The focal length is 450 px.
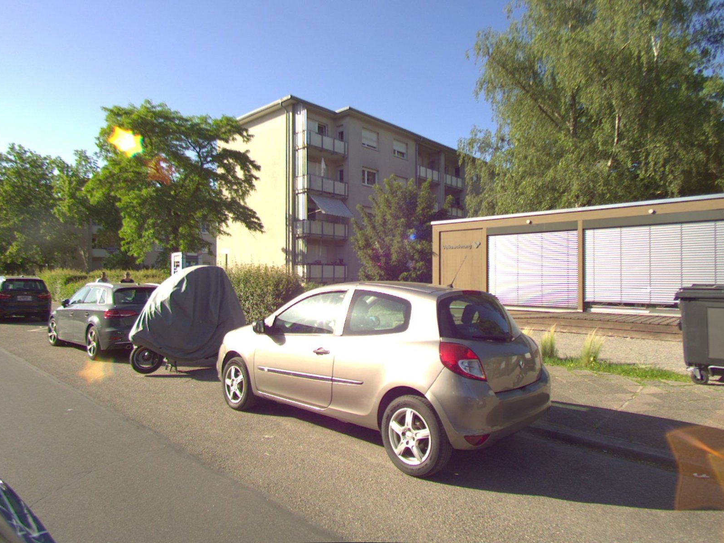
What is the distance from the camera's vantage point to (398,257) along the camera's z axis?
1611 centimetres

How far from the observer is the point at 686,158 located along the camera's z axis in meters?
18.2

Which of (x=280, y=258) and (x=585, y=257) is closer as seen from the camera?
(x=585, y=257)

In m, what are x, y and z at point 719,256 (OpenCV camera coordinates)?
(7.89, -0.33, 10.00)

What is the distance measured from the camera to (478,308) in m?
3.78

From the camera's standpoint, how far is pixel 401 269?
16.3m

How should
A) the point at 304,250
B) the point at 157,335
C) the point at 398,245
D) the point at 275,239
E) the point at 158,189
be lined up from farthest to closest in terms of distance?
1. the point at 275,239
2. the point at 304,250
3. the point at 158,189
4. the point at 398,245
5. the point at 157,335

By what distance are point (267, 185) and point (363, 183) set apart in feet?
21.6

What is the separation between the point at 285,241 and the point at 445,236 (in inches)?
604

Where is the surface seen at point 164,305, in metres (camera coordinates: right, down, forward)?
(-3.12, 0.51, 7.10)

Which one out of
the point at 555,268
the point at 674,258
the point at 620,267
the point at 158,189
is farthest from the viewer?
the point at 158,189

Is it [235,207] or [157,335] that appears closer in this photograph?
[157,335]

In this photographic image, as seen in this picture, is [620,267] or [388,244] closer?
[620,267]

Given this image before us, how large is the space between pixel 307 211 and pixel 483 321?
2469 centimetres

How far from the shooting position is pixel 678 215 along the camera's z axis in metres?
10.4

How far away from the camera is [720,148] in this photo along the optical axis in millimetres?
16959

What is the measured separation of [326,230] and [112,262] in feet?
102

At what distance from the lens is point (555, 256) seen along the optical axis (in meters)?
12.4

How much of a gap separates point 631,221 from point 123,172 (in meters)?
21.0

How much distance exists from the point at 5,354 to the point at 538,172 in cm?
1763

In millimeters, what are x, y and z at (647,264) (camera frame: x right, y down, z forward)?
(6869, -170, 10900)

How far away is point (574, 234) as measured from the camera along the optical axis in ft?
39.4

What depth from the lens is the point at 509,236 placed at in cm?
1325
